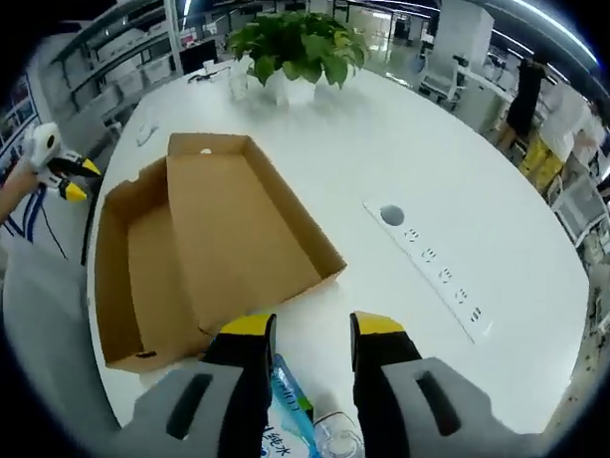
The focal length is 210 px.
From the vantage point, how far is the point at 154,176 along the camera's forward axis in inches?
11.55

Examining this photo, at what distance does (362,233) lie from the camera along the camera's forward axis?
0.299 meters

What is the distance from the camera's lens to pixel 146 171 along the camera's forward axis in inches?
10.92

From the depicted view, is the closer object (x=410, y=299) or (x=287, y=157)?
(x=410, y=299)

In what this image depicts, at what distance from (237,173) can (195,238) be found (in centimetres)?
15.6

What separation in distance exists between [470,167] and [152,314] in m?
0.712

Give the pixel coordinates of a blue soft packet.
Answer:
[287, 405]

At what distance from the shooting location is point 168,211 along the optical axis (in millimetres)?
332

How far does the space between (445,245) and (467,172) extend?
9.74 inches

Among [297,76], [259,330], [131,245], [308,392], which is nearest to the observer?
[259,330]

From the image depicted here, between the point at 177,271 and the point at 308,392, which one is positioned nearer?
the point at 308,392

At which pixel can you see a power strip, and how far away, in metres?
(439, 276), 0.254 metres

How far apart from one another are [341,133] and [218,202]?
1.069 ft

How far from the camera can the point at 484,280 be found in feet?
0.787

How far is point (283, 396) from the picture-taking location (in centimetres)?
15.9

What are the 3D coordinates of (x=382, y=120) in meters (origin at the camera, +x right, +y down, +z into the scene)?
(0.209, -0.291, 0.484)

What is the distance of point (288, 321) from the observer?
0.776 feet

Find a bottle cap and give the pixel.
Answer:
(341,437)

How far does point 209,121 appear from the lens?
1.692 ft

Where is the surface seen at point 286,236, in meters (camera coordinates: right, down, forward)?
(-0.025, 0.010, 0.276)
